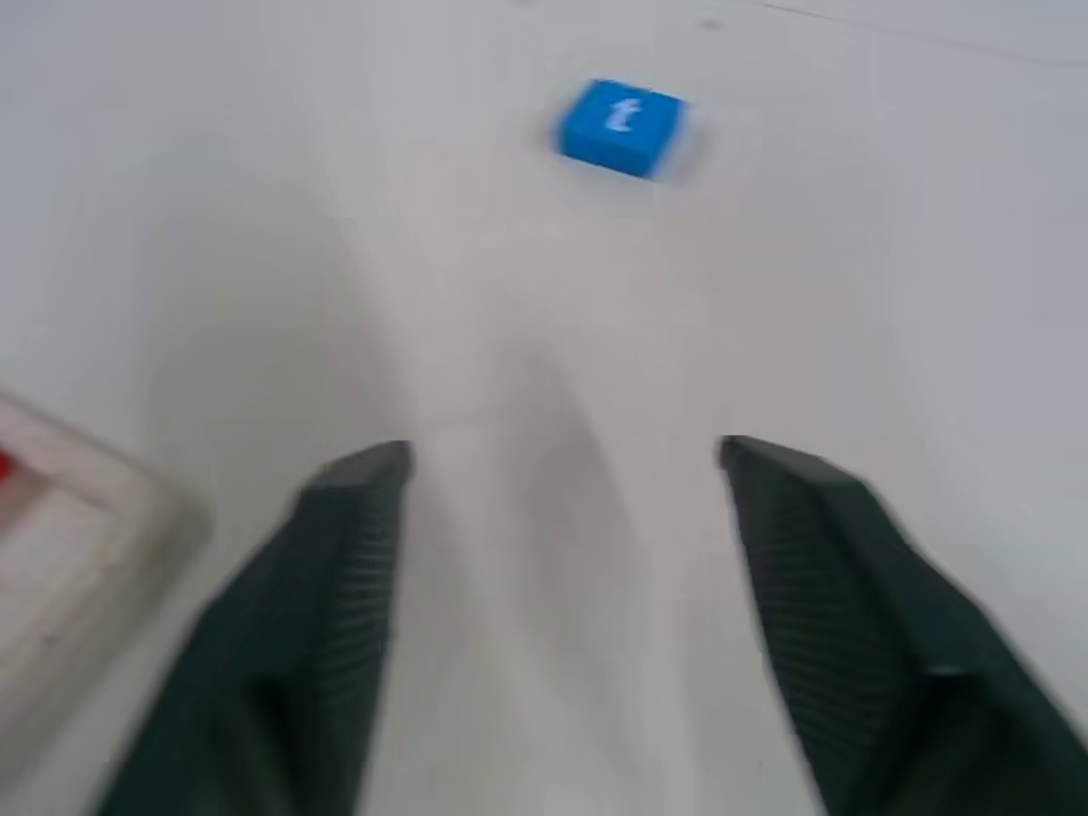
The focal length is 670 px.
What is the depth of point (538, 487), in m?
0.142
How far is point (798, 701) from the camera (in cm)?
7.7
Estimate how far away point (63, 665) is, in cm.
11.9
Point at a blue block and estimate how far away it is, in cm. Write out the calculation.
Pixel: (621, 126)
Edge pixels: (569, 111), (669, 141)
Size in the image = √((669 − 569)² + (141 − 111)²) = 104 px
True size ≈ 3.1 cm
Depth = focal length × true size ÷ size in the image = 670 × 3.1 ÷ 104 = 20.0 cm
